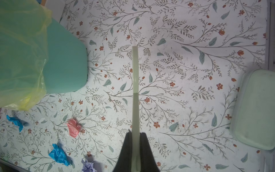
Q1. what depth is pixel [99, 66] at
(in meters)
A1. 0.354m

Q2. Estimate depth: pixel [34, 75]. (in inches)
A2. 7.1in

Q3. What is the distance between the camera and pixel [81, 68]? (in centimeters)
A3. 32.5cm

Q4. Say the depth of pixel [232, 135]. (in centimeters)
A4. 24.2cm

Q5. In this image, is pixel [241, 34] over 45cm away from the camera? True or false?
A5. False

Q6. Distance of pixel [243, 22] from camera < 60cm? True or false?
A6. True

